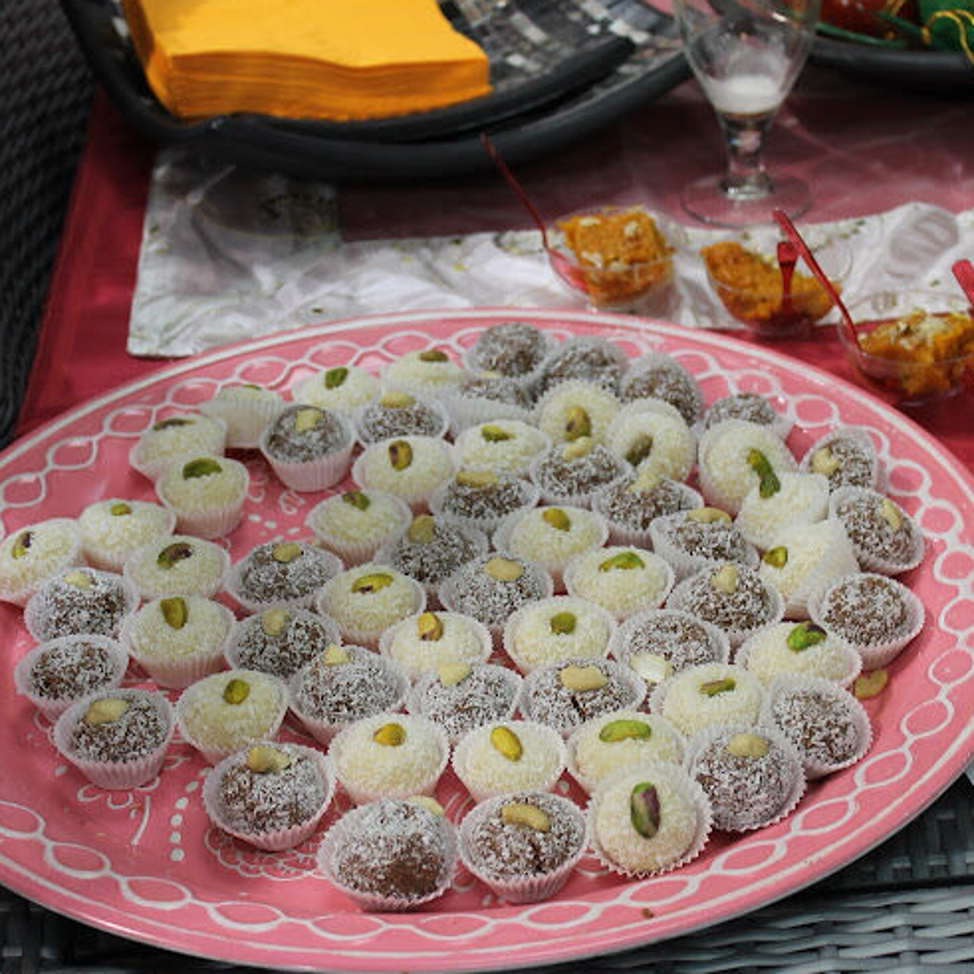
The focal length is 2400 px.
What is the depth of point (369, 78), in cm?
110.2
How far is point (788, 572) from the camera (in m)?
0.850
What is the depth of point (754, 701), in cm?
79.9
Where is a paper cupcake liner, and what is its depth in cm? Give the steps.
Location: (373, 899)
Opposite edges: (318, 857), (453, 877)
Size in the image = √((453 - 318)² + (877 - 857)²) = 136 px
Real size ≈ 4.4 cm
Depth = focal length × real size / size in the image = 2400 × 4.4 / 136 = 77.6 cm
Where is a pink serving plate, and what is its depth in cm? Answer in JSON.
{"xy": [280, 897], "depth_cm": 76.8}
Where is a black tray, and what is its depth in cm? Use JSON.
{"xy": [959, 64], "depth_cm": 109.1}
